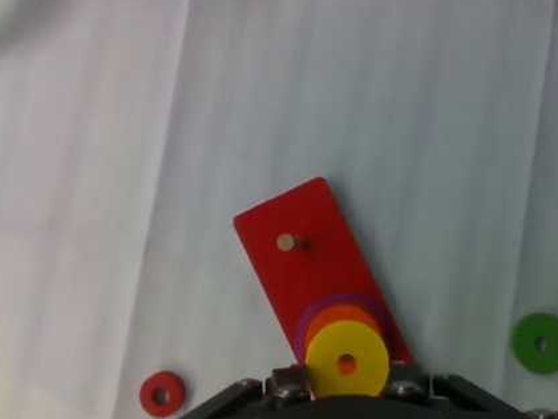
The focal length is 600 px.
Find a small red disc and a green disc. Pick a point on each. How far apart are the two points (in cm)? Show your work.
Small red disc: pixel (162, 389), depth ≈ 34.5 cm
Green disc: pixel (544, 342), depth ≈ 34.9 cm
Offset in the image plane ≈ 22.1 cm
Depth offset = 34.9 - 34.5 = 0.4 cm
Total distance = sqrt(offset in the image plane^2 + depth offset^2) = sqrt(22.1^2 + 0.4^2) = 22.1 cm
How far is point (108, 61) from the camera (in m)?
0.359
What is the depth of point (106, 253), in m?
0.350
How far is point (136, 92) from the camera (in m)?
0.358
